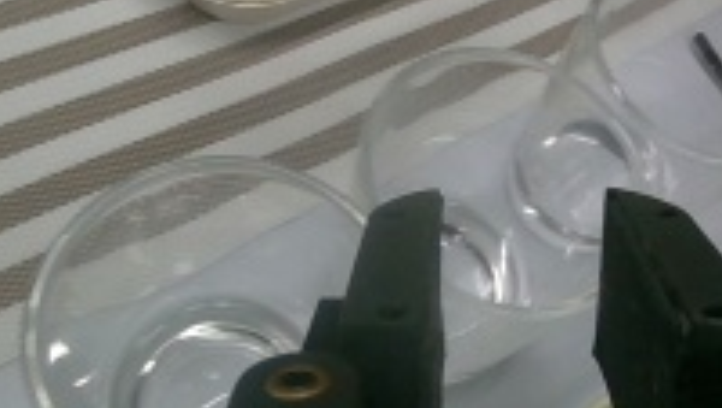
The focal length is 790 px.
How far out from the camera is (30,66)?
0.270 m

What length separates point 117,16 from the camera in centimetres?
28.5

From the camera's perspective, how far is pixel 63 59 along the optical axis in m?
0.274

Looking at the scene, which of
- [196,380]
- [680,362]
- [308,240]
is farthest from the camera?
[308,240]

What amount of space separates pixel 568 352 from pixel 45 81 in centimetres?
19.6

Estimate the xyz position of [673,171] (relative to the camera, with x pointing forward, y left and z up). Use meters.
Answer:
(0.211, -0.087, 0.009)

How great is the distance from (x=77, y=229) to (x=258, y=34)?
150mm

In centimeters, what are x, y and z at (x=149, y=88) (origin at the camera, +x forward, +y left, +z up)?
(27.5, 7.0, 3.9)

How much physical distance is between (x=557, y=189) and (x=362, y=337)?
0.722 ft

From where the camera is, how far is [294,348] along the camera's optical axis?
24.3 centimetres

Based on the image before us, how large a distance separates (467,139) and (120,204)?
0.154 metres

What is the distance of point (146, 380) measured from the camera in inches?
9.12

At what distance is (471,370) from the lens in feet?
0.809

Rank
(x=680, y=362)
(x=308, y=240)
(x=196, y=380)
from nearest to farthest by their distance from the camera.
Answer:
(x=680, y=362) → (x=196, y=380) → (x=308, y=240)

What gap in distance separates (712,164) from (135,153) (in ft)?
0.583

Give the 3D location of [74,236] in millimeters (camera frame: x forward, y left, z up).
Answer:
(160, 56, -6)

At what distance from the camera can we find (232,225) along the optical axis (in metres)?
0.258

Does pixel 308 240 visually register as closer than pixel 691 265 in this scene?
No

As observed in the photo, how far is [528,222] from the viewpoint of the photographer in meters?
0.277

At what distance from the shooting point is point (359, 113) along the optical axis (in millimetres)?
287

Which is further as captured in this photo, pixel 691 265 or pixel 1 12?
pixel 1 12

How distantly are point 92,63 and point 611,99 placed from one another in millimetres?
173

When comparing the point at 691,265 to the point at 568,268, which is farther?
the point at 568,268
